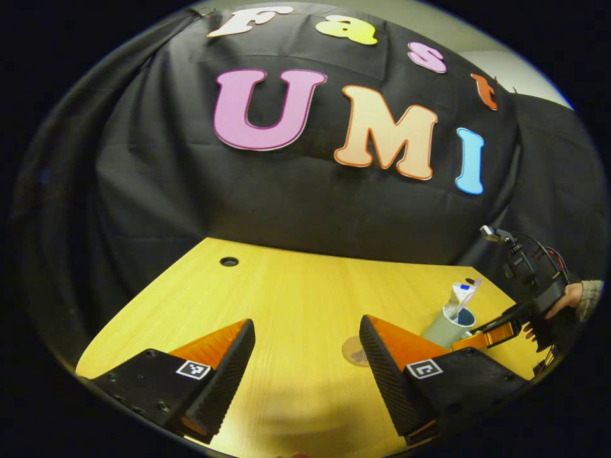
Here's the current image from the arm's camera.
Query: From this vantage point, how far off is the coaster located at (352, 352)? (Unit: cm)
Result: 27.7 centimeters
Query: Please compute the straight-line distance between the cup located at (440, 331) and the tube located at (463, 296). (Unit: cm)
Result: 8.5 centimeters
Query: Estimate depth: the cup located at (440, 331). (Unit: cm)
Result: 26.8 centimeters
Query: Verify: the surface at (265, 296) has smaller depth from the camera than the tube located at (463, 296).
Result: no
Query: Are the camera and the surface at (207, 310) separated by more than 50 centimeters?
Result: no
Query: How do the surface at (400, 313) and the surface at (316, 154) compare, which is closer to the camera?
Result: the surface at (400, 313)
